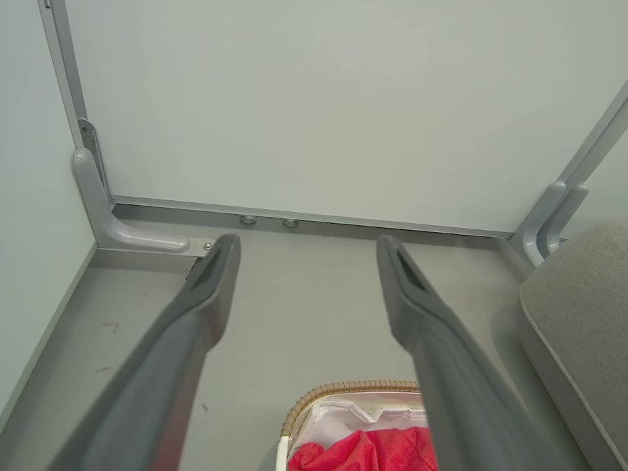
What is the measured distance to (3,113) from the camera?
305 mm

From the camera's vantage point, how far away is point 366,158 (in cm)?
65.5

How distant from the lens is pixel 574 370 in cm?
50.1

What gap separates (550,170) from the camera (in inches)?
28.43

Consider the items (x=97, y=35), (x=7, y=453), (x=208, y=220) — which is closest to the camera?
(x=7, y=453)

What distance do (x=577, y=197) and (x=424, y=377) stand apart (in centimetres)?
90.8

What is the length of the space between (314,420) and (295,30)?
52.3 cm

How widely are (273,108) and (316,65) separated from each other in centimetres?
9.7

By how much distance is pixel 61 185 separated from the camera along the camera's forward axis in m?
0.43

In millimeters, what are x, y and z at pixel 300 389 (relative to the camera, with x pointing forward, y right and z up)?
(532, -20, -241)

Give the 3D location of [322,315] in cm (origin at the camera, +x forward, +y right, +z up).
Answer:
(64.2, 1.7, -15.0)

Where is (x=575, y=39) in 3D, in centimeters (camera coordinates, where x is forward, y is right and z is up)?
(54.3, 43.0, 32.2)

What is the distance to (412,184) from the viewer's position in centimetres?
70.9

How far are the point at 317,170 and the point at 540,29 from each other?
427 mm

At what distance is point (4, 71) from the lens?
0.30 m

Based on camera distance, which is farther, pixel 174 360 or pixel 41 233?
pixel 41 233

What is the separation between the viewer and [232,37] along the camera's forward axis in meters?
0.48

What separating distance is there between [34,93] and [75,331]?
36.2cm

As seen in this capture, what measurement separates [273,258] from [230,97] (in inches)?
13.11

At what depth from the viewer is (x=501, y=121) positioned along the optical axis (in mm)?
632

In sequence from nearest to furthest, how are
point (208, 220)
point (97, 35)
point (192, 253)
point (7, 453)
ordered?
point (7, 453) → point (97, 35) → point (192, 253) → point (208, 220)

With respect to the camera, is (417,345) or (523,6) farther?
(523,6)
